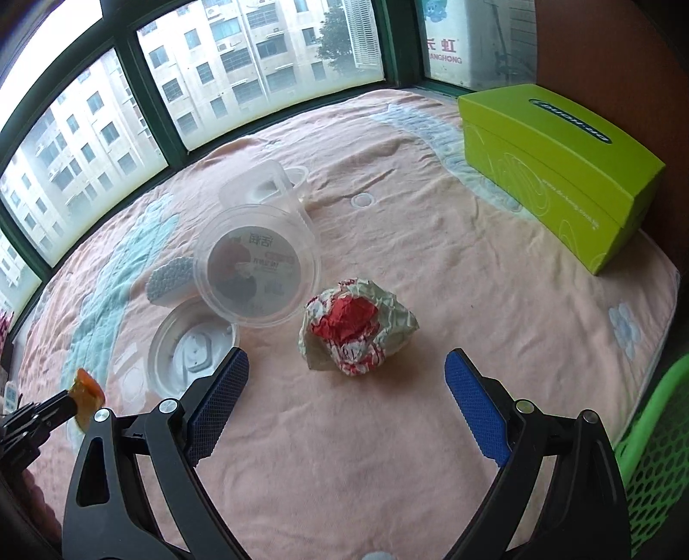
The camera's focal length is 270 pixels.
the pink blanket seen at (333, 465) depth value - 12.4 cm.
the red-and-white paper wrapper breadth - 6.2 cm.
